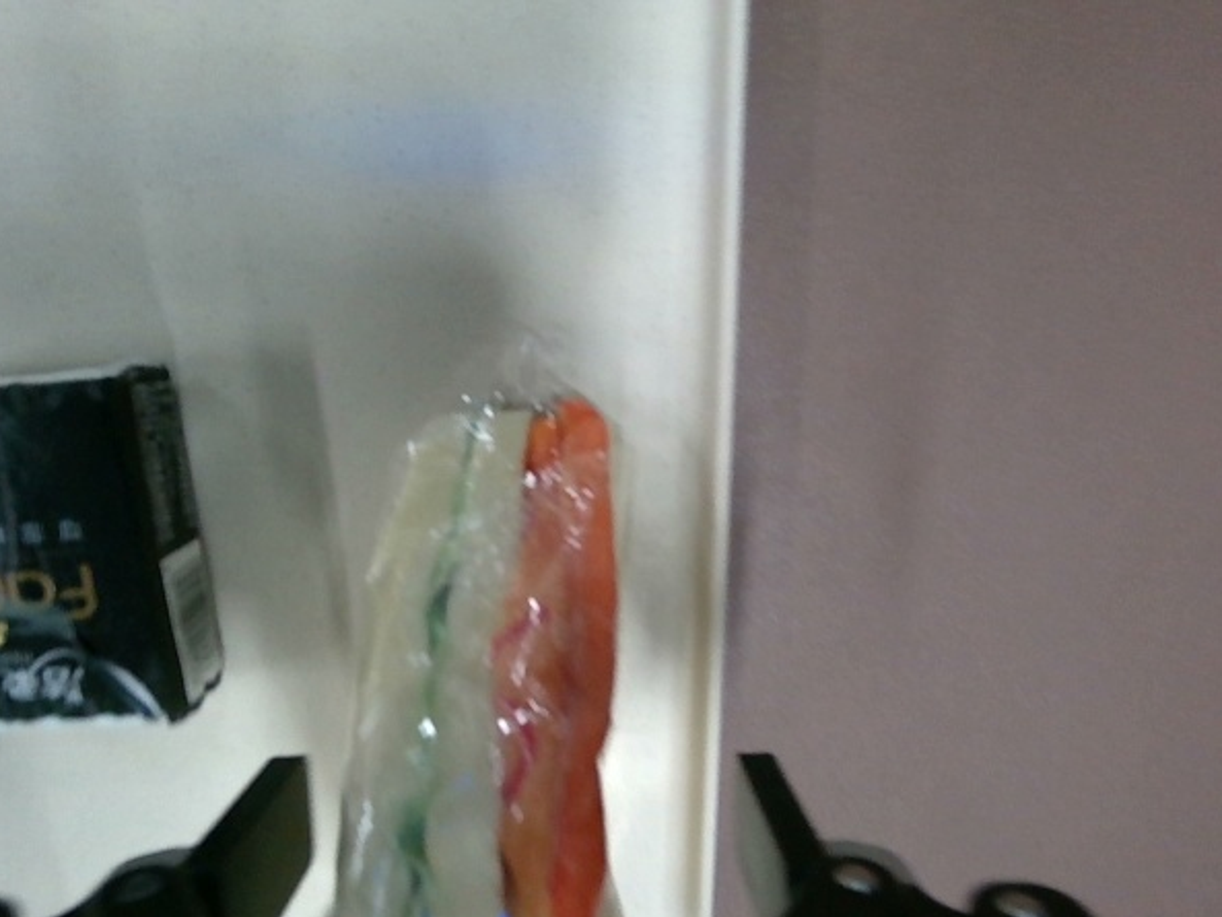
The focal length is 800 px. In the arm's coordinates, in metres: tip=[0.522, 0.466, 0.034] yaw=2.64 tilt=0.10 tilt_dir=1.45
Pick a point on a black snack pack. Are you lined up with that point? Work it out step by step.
Black snack pack: at (48, 547)
Spot straight below the gripper: (530, 768)
Gap right in the picture ~ -0.093 m
Gap up in the picture ~ 0.044 m
Picture right, in the arm's axes = (cos(yaw), sin(yaw)) = (cos(2.64), sin(2.64)) = (-0.877, 0.481)
Picture up, in the arm's axes = (-sin(yaw), cos(yaw)) = (-0.481, -0.877)
Move = gap right * picture right + gap up * picture up = -0.093 * (-0.877, 0.481) + 0.044 * (-0.481, -0.877) = (0.060, -0.083) m
Target = tip + move = (0.522, 0.466) + (0.060, -0.083) = (0.582, 0.383) m
Distance to move = sqrt(0.060**2 + (-0.083)**2) = 0.102 m
Lined up (within 0.02 m)? 0.102 >= 0.02, so no
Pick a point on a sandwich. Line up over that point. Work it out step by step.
Sandwich: at (501, 681)
Spot straight below the gripper: (530, 768)
Gap right in the picture ~ -0.004 m
Gap up in the picture ~ 0.024 m
Picture right, in the arm's axes = (cos(yaw), sin(yaw)) = (cos(2.64), sin(2.64)) = (-0.877, 0.481)
Picture up, in the arm's axes = (-sin(yaw), cos(yaw)) = (-0.481, -0.877)
Move = gap right * picture right + gap up * picture up = -0.004 * (-0.877, 0.481) + 0.024 * (-0.481, -0.877) = (-0.008, -0.023) m
Target = tip + move = (0.522, 0.466) + (-0.008, -0.023) = (0.514, 0.443) m
Distance to move = sqrt((-0.008)**2 + (-0.023)**2) = 0.024 m
Already lined up (within 0.02 m)? 0.024 >= 0.02, so no
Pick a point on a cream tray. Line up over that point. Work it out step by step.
Cream tray: at (427, 246)
Spot straight below the gripper: (530, 768)
Gap right in the picture ~ -0.019 m
Gap up in the picture ~ 0.101 m
Picture right, in the arm's axes = (cos(yaw), sin(yaw)) = (cos(2.64), sin(2.64)) = (-0.877, 0.481)
Picture up, in the arm's axes = (-sin(yaw), cos(yaw)) = (-0.481, -0.877)
Move = gap right * picture right + gap up * picture up = -0.019 * (-0.877, 0.481) + 0.101 * (-0.481, -0.877) = (-0.032, -0.098) m
Target = tip + move = (0.522, 0.466) + (-0.032, -0.098) = (0.490, 0.368) m
Distance to move = sqrt((-0.032)**2 + (-0.098)**2) = 0.103 m
Already lined up (within 0.02 m)? 0.103 >= 0.02, so no
